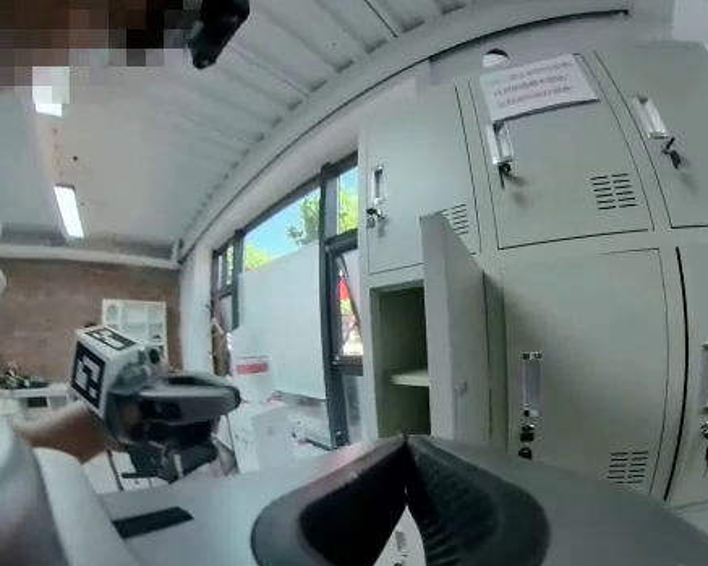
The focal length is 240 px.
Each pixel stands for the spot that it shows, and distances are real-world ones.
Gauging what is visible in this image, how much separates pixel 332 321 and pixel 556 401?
1587 mm

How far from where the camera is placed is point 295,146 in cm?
185.2

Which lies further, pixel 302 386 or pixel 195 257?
pixel 195 257

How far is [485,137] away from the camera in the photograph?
0.423 metres

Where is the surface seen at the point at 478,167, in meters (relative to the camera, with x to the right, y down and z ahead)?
(0.235, -0.234, 0.425)

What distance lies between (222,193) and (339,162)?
1.502 meters

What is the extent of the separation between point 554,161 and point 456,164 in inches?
7.63

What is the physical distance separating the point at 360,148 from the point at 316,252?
4.606ft

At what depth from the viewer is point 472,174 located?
1.424 feet

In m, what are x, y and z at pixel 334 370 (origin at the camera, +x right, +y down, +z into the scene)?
(-0.158, 0.645, 1.766)

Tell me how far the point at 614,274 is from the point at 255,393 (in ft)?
5.708

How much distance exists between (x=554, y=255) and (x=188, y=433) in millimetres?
547

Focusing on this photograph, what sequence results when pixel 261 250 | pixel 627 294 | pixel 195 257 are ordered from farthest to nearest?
pixel 195 257, pixel 261 250, pixel 627 294

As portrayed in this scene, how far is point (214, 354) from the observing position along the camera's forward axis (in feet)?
11.525

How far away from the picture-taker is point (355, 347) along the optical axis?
1744 mm

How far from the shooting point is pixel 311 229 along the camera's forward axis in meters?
2.200

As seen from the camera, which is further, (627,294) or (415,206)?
(415,206)

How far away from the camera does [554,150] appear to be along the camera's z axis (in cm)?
32.6

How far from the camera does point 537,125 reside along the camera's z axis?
13.84 inches

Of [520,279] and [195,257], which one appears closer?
[520,279]

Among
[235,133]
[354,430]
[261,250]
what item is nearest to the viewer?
[354,430]

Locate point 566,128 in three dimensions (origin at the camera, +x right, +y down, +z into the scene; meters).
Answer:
(0.366, -0.301, 0.312)

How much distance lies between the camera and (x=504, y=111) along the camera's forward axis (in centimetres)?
39.4
